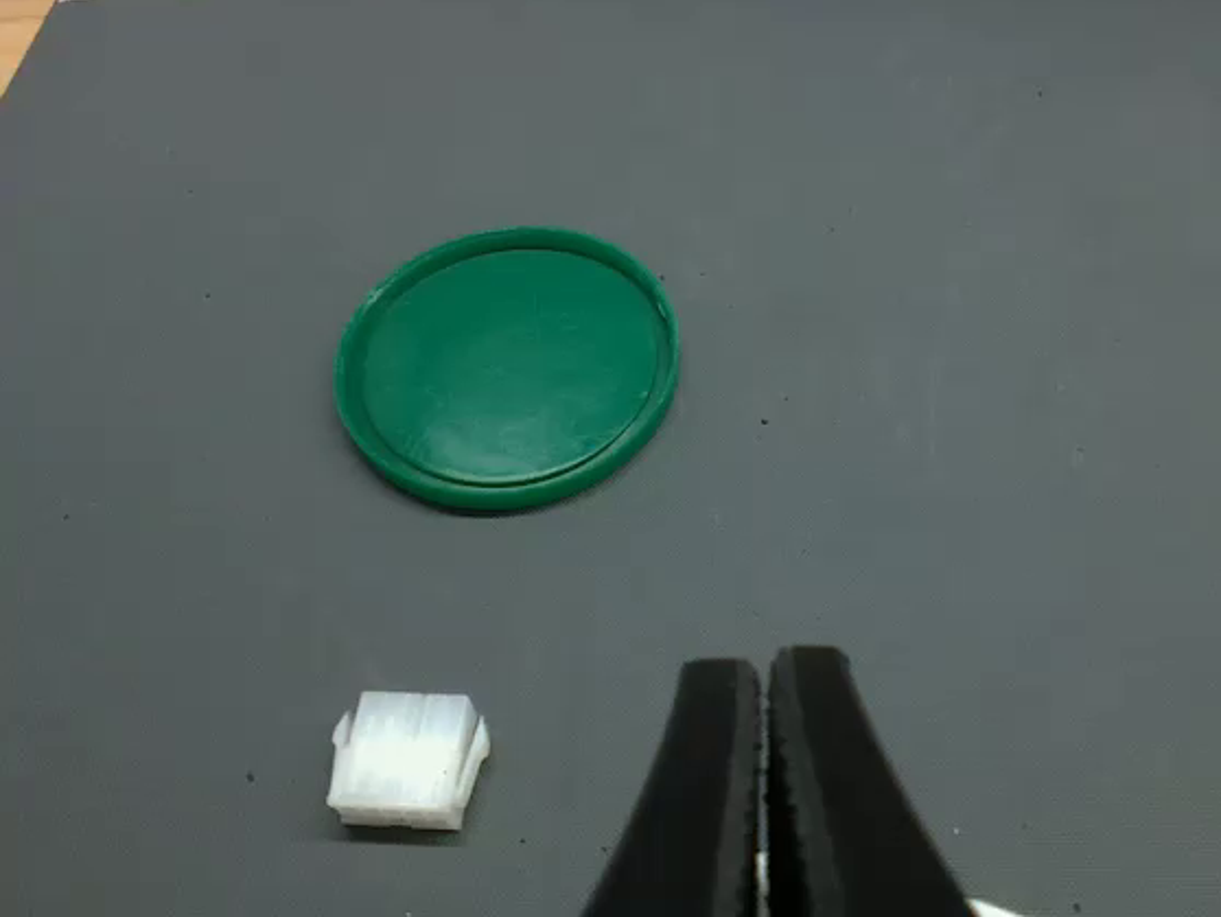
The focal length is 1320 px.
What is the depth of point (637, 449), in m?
0.317
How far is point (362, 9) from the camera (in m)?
0.437
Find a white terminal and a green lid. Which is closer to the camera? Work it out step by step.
White terminal: pixel (410, 751), depth ≈ 26.2 cm
Green lid: pixel (508, 368), depth ≈ 33.3 cm
Compare the depths: 26.2 < 33.3
Answer: white terminal
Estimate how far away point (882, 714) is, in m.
0.272
